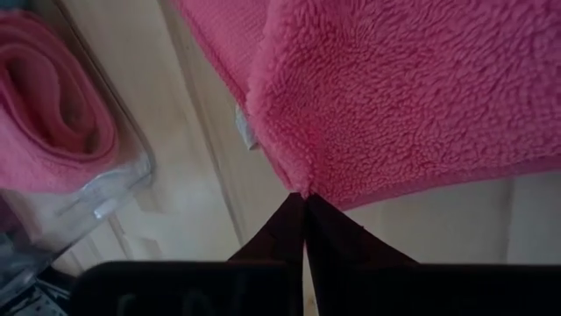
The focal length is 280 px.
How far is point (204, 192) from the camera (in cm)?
17.2
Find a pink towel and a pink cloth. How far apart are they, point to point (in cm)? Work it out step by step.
Pink towel: pixel (59, 146), depth ≈ 15.1 cm
Pink cloth: pixel (396, 91), depth ≈ 9.7 cm
Offset in the image plane ≈ 16.0 cm
Depth offset = 15.1 − 9.7 = 5.4 cm
Total distance = √(offset in the image plane² + depth offset²) = √(16.0² + 5.4²) = 16.9 cm
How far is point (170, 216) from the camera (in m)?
0.198
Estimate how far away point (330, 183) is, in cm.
11.3
